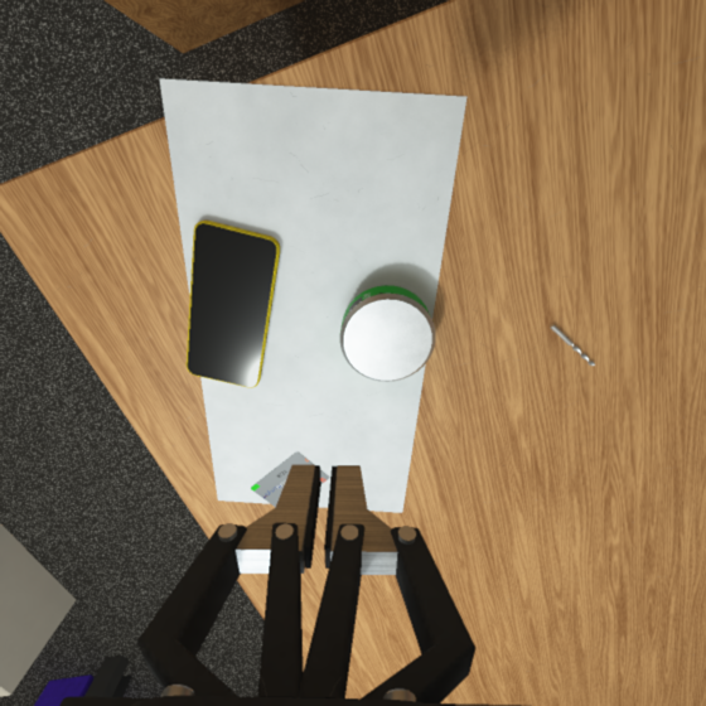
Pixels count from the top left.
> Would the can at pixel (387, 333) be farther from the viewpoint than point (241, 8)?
no
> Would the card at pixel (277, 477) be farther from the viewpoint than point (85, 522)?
no
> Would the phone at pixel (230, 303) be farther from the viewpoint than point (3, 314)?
no
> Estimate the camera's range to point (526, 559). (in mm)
493 mm
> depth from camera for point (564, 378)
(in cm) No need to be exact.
38 cm
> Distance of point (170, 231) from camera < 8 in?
no
